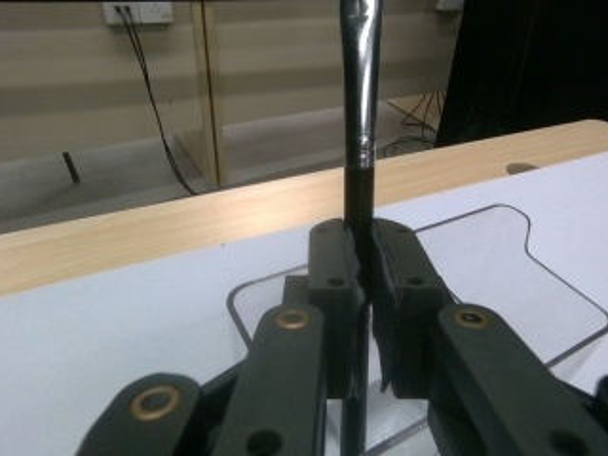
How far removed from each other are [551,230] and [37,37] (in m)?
1.22

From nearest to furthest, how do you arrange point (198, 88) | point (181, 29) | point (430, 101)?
1. point (181, 29)
2. point (198, 88)
3. point (430, 101)

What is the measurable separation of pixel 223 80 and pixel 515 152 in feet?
3.53

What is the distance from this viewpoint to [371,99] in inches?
3.54

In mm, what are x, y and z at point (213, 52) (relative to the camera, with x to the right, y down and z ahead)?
(-277, -543, 1282)

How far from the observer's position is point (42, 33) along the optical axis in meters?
1.04

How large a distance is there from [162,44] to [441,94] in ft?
4.07

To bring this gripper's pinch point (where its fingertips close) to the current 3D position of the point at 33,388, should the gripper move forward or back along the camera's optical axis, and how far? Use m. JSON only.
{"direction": "forward", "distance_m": 0.093}

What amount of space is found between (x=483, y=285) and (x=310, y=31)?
1.39m

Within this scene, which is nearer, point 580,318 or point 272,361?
point 272,361

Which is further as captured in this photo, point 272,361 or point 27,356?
point 27,356

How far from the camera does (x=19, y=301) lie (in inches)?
9.77

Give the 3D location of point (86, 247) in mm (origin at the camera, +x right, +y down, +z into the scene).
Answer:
(-166, 15, 322)

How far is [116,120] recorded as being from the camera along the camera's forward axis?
1.24 metres

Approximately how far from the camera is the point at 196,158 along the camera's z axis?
62.03 inches

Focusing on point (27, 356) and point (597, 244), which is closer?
point (27, 356)

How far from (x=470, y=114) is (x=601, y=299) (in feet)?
4.17

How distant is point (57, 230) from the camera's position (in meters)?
0.34

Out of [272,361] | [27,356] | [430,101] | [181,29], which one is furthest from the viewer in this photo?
[430,101]

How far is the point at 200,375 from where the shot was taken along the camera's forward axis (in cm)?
21.4

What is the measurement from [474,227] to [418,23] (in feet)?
5.44

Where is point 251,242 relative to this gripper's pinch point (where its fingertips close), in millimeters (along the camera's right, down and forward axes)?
(-52, 3, 188)

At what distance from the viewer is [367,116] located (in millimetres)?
90

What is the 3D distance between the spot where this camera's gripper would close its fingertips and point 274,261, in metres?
0.18

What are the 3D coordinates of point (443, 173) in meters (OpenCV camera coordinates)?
(0.150, -0.058, 0.437)

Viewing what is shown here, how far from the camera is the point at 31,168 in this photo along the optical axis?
160.2 cm

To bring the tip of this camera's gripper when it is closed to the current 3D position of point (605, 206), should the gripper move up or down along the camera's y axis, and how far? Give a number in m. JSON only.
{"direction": "up", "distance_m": 0.028}
